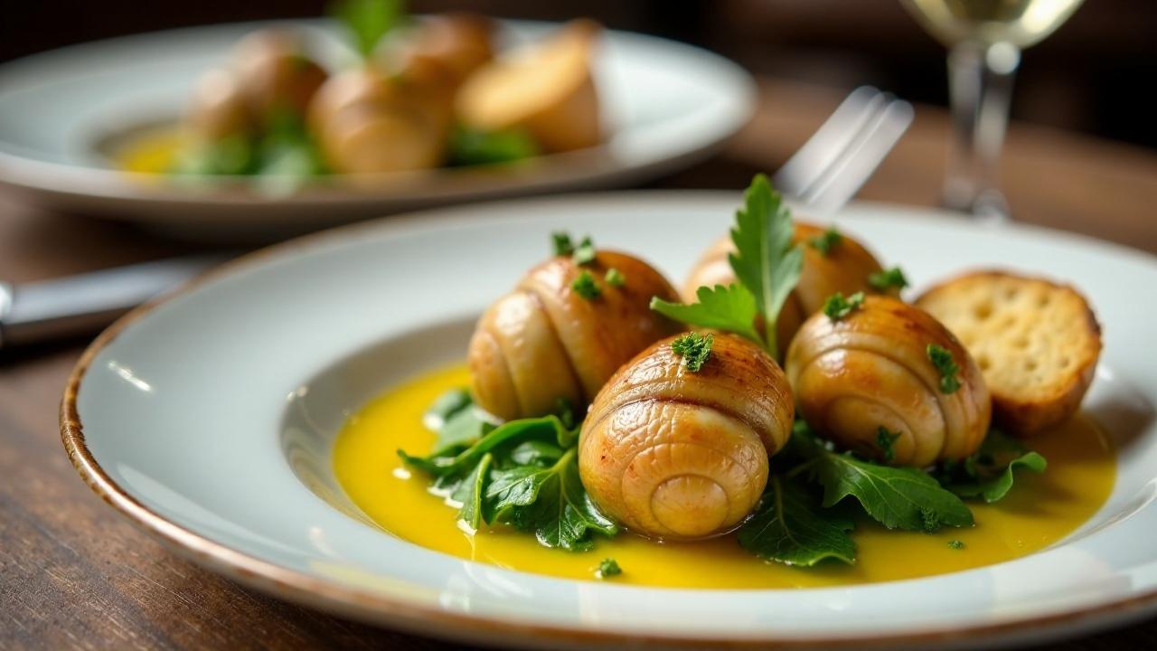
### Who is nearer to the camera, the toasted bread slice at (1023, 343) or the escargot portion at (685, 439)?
The escargot portion.

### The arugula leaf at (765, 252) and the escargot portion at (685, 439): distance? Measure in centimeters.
5.5 cm.

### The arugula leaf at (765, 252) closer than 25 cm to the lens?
No.

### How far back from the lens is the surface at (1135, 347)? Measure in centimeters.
34.4 cm.

